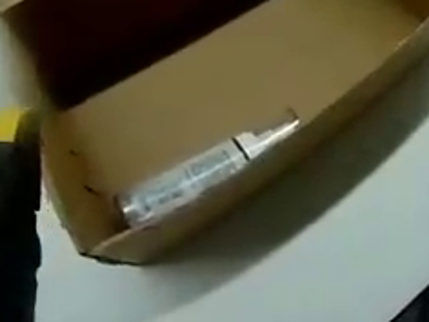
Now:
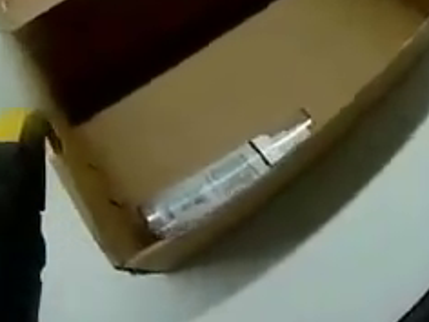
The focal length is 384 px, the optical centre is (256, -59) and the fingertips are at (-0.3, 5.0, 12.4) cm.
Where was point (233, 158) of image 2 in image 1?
[215, 154]
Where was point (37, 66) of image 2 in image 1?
[23, 47]
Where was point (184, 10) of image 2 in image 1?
[179, 0]
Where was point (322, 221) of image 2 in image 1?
[308, 221]
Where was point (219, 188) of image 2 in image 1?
[197, 183]
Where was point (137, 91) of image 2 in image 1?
[126, 80]
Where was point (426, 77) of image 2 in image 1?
[423, 82]
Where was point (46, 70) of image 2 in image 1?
[32, 52]
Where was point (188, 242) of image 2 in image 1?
[159, 235]
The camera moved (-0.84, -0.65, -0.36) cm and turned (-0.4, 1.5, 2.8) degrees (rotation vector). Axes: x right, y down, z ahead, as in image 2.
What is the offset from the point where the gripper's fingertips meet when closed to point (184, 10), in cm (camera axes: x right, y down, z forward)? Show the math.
Match in image 1: (179, 0)
Lens distortion: small
Without the rotation = (179, 0) rotated by (0.4, -1.5, -2.8) degrees = (172, 2)
Parallax in x = 172 - 184 = -12 px
Pixels from centre = 172 - 256 = -84 px
Depth = (focal length * move right - pixels from centre * move ahead) / parallax = (384 * (-0.84) - (-84) * (-0.36)) / (-12) = (-322.56 - 30.24) / (-12) = -352.8 / (-12) = 29.4 cm
Right of the camera = (x - centre x) * depth / focal length = (184 - 256) * 29.4 / 384 = -5.5 cm
Down from the camera = (y - centre y) * depth / focal length = (10 - (-59)) * 29.4 / 384 = 5.3 cm
From the fingertips = (right, down, depth) - fingertips = (-5.5, 5.3, 29.4) - (-0.3, 5.0, 12.4) = (-5.2, 0.3, 17.0) cm
Between the fingers? no
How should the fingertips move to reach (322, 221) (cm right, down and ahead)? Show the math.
Match in image 1: (308, 221)
Lens distortion: too large to triangulate
Depth by eye ~ 19.0 cm
Right of the camera ~ 4.1 cm
Down from the camera ~ 17.3 cm
From the fingertips = (right, down, depth) - fingertips = (4.1, 17.3, 19.0) - (-0.3, 5.0, 12.4) = (4.4, 12.3, 6.6) cm
Between the fingers? no
